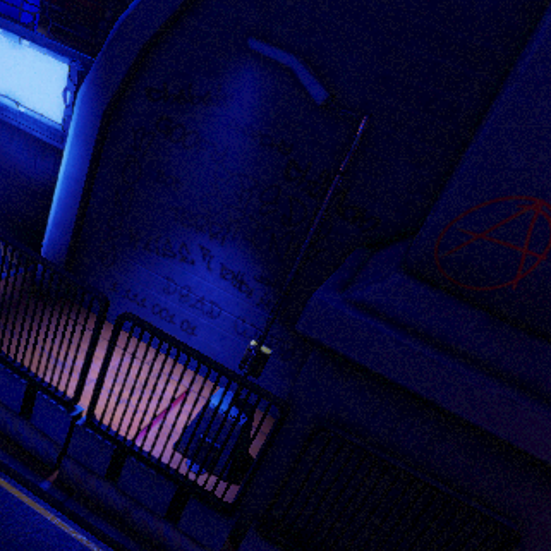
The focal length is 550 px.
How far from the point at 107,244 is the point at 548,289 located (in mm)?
8116

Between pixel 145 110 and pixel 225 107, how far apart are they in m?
1.62

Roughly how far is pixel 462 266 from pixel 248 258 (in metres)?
4.70

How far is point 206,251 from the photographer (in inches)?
418

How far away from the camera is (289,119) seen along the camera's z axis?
31.8 feet

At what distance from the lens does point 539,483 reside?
632cm

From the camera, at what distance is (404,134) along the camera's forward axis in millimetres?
9239

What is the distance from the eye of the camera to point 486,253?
6.41 metres

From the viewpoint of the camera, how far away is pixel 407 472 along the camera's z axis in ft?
19.6

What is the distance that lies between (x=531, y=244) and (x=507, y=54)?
370cm

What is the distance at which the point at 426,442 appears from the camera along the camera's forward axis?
659cm

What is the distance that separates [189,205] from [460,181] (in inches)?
218

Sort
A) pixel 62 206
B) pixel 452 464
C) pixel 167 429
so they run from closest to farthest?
pixel 452 464, pixel 167 429, pixel 62 206

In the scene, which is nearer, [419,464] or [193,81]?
[419,464]

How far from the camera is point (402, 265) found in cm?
699

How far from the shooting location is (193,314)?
36.1ft

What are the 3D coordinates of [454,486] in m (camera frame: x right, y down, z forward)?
(2.06, 2.52, 6.60)

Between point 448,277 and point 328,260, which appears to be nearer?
point 448,277

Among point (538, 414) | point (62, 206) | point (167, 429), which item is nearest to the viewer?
point (538, 414)

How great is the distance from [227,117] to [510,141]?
17.1 ft

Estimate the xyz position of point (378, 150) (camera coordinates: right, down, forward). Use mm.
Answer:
(1560, -1947, 9390)

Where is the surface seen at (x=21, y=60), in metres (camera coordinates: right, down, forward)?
(-5.89, -4.87, 12.46)
